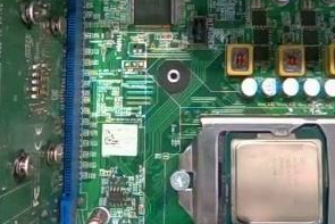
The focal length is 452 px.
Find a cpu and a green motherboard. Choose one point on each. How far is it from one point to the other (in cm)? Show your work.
Cpu: at (277, 180), depth ~ 16.0 cm
Green motherboard: at (176, 73), depth ~ 16.8 cm
Offset across the image ~ 5.2 cm
Depth offset = 16.8 - 16.0 = 0.8 cm
Total distance = sqrt(offset across the image**2 + depth offset**2) = sqrt(5.2**2 + 0.8**2) = 5.3 cm
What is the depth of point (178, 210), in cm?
16.5
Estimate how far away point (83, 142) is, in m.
0.167
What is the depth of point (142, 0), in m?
0.168
